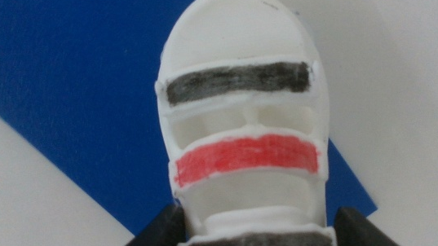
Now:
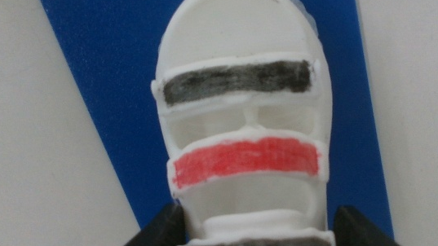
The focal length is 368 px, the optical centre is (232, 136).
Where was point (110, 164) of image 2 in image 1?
[31, 148]
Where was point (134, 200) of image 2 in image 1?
[67, 172]
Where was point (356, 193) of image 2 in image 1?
hidden
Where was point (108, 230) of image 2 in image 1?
[58, 205]
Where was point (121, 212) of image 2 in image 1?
[61, 186]
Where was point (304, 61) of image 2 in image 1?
moved
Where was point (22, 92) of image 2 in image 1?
out of view
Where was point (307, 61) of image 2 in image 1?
moved
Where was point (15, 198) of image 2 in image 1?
out of view
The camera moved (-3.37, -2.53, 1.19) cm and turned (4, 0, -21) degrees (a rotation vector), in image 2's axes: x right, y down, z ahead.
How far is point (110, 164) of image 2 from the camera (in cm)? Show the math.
Same point in image 1: (31, 148)
Lens distortion: small
With the camera's turn undone = (31, 148) rotated by (-4, 0, 21) degrees = (36, 100)
Shift in x = 36 - 110 = -74 px
Pixels from centre = 36 - 232 = -196 px
Depth = (focal length * move right - pixels from centre * move ahead) / shift = (368 * (-3.37) - (-196) * 1.19) / (-74) = (-1240.16 - (-233.24)) / (-74) = -1006.92 / (-74) = 13.6 cm
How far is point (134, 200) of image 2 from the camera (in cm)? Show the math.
Same point in image 1: (67, 172)
Lens distortion: small
With the camera's turn undone = (67, 172) rotated by (-4, 0, 21) degrees = (60, 136)
Shift in x = 60 - 134 = -74 px
Pixels from centre = 60 - 232 = -172 px
Depth = (focal length * move right - pixels from centre * move ahead) / shift = (368 * (-3.37) - (-172) * 1.19) / (-74) = (-1240.16 - (-204.68)) / (-74) = -1035.48 / (-74) = 14.0 cm
